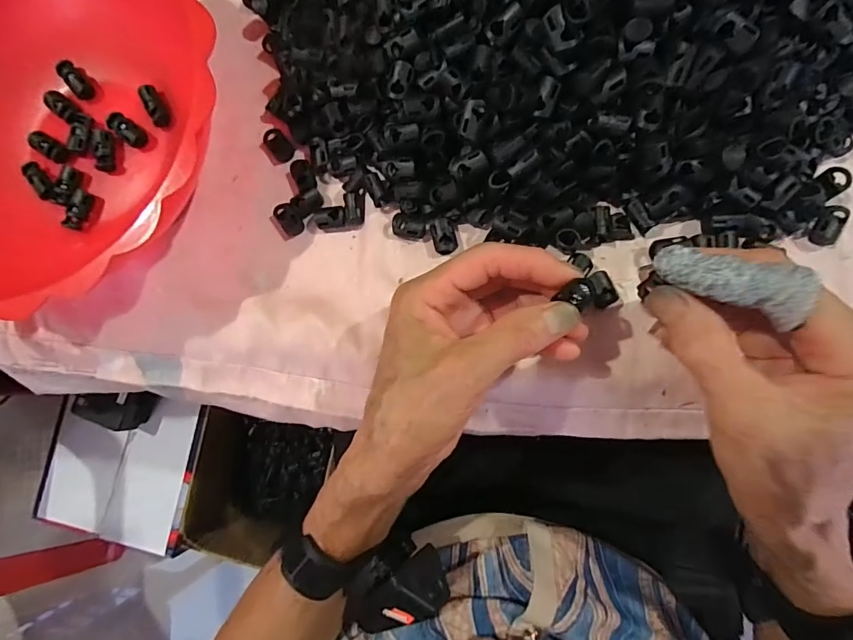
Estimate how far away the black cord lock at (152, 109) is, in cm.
30.7
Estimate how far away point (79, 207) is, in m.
0.297
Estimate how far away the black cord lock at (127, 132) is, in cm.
30.5
